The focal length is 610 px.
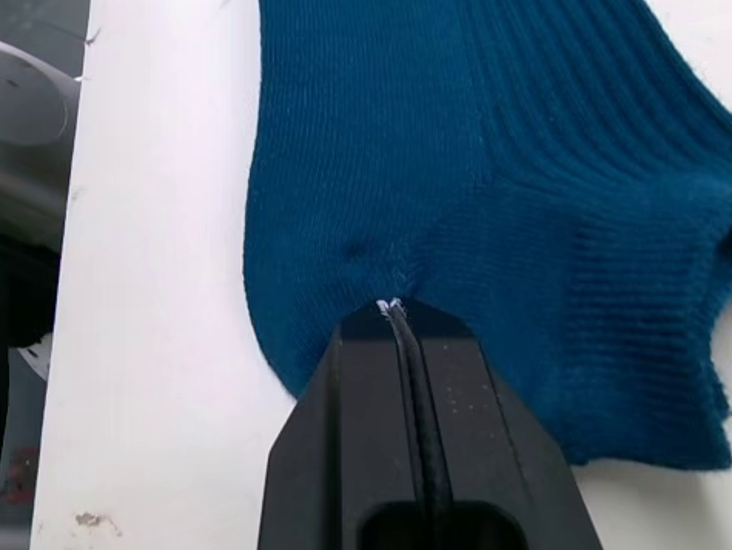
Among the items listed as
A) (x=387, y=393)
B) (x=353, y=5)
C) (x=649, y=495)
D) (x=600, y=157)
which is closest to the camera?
(x=387, y=393)

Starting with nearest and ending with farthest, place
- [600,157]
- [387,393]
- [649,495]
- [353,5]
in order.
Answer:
1. [387,393]
2. [649,495]
3. [600,157]
4. [353,5]

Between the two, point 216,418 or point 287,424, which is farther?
point 216,418

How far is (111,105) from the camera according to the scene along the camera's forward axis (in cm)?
13.5

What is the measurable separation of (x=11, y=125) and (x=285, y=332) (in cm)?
23.5

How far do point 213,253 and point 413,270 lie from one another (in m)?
0.039

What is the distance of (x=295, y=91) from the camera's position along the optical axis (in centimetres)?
12.7

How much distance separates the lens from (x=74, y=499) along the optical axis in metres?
0.099

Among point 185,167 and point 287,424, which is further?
point 185,167

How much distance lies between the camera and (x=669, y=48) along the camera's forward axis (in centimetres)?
12.0

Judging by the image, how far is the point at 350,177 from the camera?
116mm

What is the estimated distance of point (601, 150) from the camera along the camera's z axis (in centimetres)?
11.3

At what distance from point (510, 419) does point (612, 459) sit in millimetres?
31

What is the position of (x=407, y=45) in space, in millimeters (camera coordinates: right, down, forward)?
(9, -50, 131)

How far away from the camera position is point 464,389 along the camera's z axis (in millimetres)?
70

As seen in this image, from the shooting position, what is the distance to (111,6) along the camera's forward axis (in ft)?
0.490

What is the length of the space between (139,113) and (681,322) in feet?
0.378

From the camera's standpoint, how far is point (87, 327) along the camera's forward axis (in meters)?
0.112

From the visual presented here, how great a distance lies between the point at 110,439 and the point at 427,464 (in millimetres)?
65

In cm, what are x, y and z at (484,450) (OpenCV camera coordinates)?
(1.2, 1.8, 6.3)

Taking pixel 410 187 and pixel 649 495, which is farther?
pixel 410 187

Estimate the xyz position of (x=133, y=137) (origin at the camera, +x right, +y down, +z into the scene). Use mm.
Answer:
(-52, -30, 130)

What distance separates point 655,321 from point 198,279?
78 millimetres
